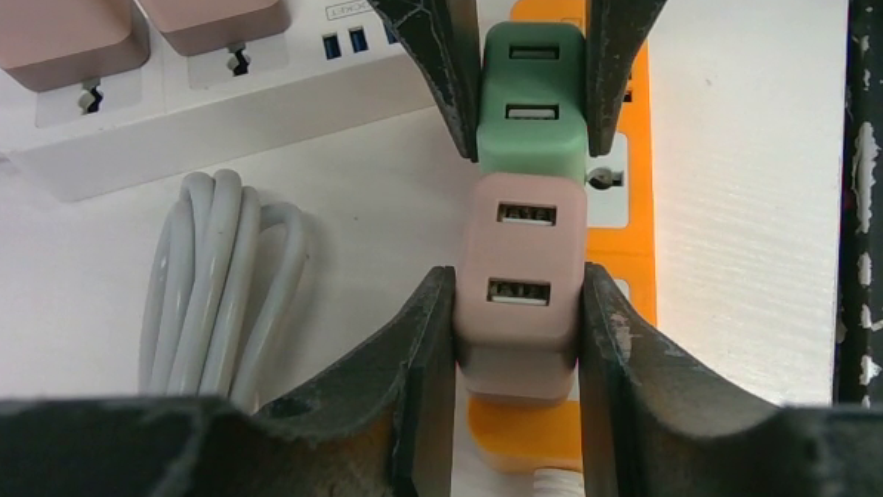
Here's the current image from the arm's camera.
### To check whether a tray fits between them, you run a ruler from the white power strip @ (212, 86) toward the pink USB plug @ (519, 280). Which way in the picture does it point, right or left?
Right

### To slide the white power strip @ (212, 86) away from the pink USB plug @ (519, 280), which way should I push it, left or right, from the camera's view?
Left

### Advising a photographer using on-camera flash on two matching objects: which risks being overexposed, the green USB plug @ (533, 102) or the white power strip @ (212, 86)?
The green USB plug

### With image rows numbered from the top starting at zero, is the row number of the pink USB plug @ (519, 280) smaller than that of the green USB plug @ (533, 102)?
No

